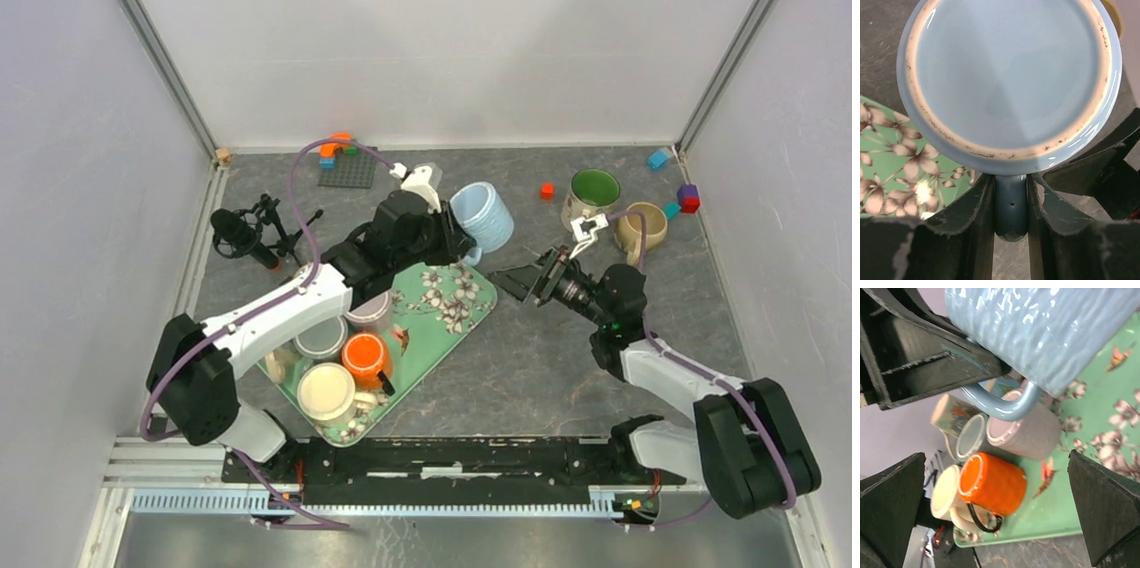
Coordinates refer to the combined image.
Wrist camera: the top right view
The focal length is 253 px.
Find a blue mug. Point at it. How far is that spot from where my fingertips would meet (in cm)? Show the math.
Where the fingertips would meet: at (1011, 172), depth ≈ 14.9 cm
Blue mug: at (1009, 76), depth ≈ 10.4 cm
Forward = object depth - fingertip depth = 10.4 - 14.9 = -4.5 cm
Right of the fingertips ≈ 0.0 cm
Down from the fingertips ≈ -4.5 cm
Straight-line distance = sqrt(forward^2 + right^2 + down^2) = sqrt((-4.5)^2 + 0.0^2 + (-4.5)^2) = 6.4 cm
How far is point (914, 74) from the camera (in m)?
0.101
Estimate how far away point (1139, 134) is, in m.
0.232
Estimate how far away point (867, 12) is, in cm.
31.3
